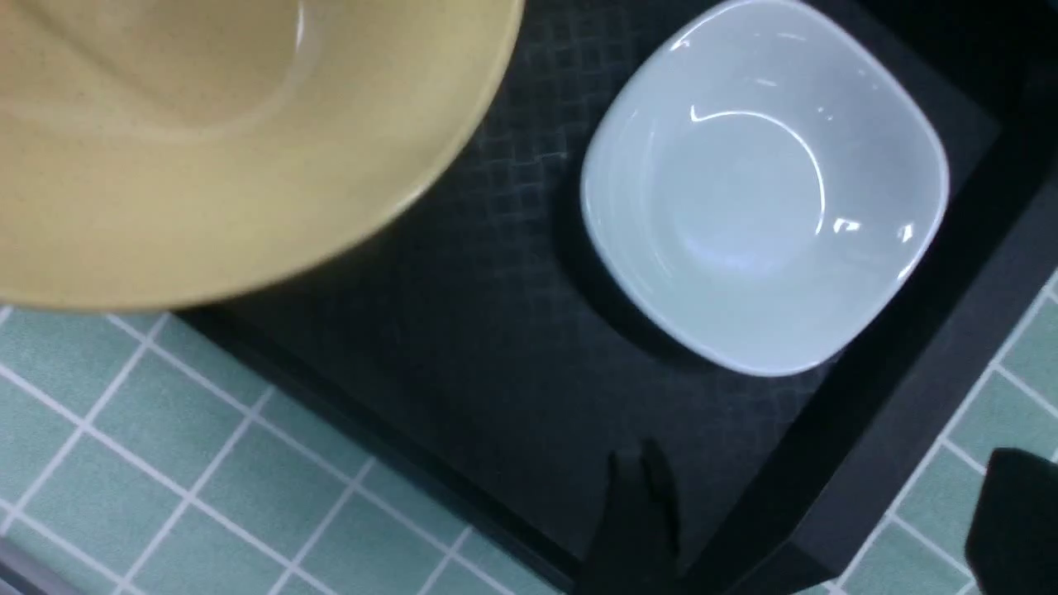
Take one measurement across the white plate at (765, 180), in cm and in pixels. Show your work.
True span ≈ 13.3 cm
Opposite edges: (648, 315), (875, 59)
Span in pixels = sqrt((875 - 648)^2 + (315 - 59)^2) = 342 px
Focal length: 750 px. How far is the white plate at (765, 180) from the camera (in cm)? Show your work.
Distance from the camera = focal length * true span / span in pixels = 750 * 13.3 / 342 = 29.2 cm
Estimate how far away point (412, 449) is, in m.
0.299
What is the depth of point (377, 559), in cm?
30.3
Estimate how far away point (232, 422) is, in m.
0.295
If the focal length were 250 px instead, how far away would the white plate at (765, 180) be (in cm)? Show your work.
Distance from the camera = focal length * true span / span in pixels = 250 * 13.3 / 342 = 9.7 cm
